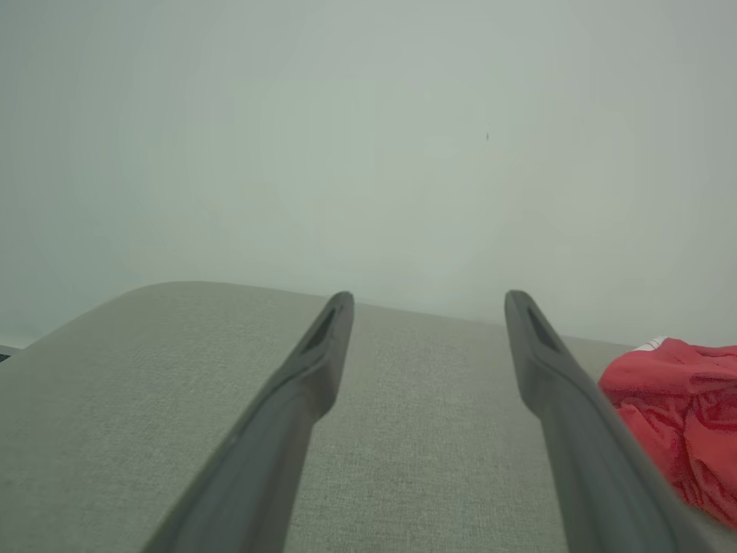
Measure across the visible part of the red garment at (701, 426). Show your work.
True size ~ 14.7 cm
Edge pixels: (680, 340), (725, 524)
Size in pixels = sqrt((725 - 680)**2 + (524 - 340)**2) = 189 px
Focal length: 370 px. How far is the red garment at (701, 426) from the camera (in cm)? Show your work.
Depth = focal length * true size / size in pixels = 370 * 14.7 / 189 = 28.8 cm
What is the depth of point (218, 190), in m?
0.596
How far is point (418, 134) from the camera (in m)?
0.576
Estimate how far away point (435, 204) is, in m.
0.613
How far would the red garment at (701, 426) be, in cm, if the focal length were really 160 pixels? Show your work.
Depth = focal length * true size / size in pixels = 160 * 14.7 / 189 = 12.4 cm
